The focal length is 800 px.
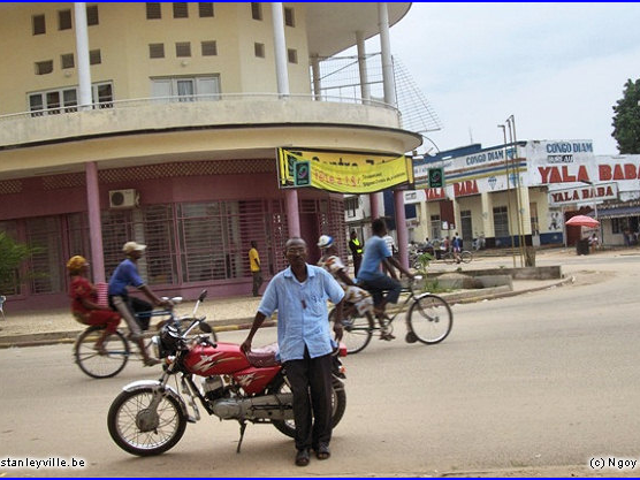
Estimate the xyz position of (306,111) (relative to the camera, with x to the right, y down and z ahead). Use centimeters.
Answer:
(-37, -359, 2214)

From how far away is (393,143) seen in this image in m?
24.8

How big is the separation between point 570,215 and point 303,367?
5129cm

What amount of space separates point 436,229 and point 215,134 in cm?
4205

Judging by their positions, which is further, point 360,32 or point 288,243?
point 360,32

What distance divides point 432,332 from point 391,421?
4625 millimetres

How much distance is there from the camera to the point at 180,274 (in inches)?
923

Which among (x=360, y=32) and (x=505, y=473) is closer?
(x=505, y=473)

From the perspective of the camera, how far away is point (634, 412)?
6.65 metres

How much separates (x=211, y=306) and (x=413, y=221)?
4348 cm

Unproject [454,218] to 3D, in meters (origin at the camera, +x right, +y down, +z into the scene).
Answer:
(9.91, -1.62, 58.81)

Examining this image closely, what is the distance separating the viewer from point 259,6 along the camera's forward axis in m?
25.7

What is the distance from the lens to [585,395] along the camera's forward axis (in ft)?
24.3

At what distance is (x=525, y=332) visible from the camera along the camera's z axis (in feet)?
39.7

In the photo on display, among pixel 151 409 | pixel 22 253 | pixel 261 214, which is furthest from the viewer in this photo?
pixel 261 214

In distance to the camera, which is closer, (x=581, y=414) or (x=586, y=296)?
(x=581, y=414)

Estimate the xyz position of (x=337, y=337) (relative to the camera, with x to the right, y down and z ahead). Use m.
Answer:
(0.20, 1.10, 8.95)

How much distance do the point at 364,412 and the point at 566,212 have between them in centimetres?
4949

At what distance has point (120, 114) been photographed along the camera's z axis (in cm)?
2128

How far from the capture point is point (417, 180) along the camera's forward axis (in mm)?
62250

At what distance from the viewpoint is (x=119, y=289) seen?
10.6 m

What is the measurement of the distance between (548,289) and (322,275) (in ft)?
54.4

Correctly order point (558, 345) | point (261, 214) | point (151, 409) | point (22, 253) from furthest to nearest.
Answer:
1. point (261, 214)
2. point (22, 253)
3. point (558, 345)
4. point (151, 409)
